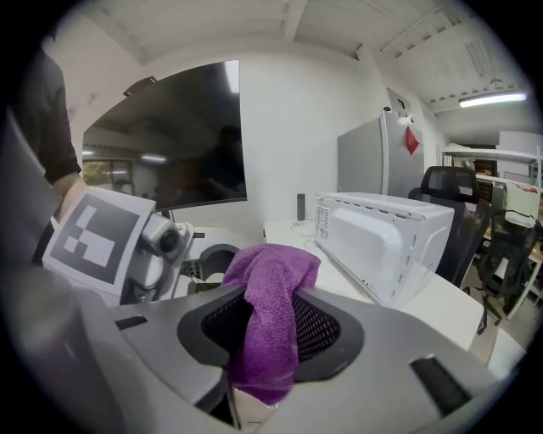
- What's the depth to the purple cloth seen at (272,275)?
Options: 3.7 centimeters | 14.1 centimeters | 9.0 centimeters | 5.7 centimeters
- 9.0 centimeters
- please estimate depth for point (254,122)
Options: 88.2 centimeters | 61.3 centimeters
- 88.2 centimeters
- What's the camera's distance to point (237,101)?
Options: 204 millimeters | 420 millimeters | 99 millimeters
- 420 millimeters
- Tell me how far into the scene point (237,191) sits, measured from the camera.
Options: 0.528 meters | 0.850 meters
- 0.528 meters
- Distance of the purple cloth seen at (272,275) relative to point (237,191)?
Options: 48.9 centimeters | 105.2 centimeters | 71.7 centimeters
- 48.9 centimeters
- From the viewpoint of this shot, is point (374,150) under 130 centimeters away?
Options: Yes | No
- Yes
